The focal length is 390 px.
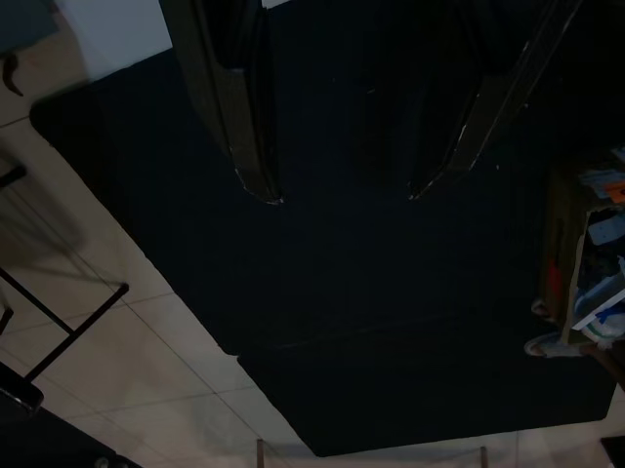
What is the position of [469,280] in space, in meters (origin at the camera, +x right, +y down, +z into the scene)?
(0.376, 0.091, 0.924)

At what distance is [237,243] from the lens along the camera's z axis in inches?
34.86

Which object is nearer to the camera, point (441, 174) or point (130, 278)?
point (441, 174)

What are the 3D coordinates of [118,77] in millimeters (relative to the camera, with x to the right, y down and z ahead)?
(-336, -287, 669)

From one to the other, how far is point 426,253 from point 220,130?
2.779 feet

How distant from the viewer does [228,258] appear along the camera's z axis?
920 millimetres

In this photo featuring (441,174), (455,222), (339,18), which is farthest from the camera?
(455,222)

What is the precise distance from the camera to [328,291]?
97.2 centimetres

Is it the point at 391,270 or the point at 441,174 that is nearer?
the point at 441,174

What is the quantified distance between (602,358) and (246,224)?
3.066 feet

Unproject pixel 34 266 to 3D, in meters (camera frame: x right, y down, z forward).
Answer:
(-0.702, 0.062, 0.977)

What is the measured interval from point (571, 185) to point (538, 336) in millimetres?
555

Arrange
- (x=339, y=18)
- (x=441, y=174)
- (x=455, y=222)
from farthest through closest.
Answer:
(x=455, y=222), (x=339, y=18), (x=441, y=174)

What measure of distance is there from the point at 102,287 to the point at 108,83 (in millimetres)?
555

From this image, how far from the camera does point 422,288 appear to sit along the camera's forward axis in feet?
3.112

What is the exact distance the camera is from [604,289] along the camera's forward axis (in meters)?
0.739

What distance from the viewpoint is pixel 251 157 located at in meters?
0.083

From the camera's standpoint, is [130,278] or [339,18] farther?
[130,278]

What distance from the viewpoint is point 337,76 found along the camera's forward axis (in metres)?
0.638

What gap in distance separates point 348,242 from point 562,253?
1.402ft

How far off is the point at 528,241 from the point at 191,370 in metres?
1.043

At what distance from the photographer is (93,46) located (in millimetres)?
650

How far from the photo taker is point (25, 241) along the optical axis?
928 millimetres
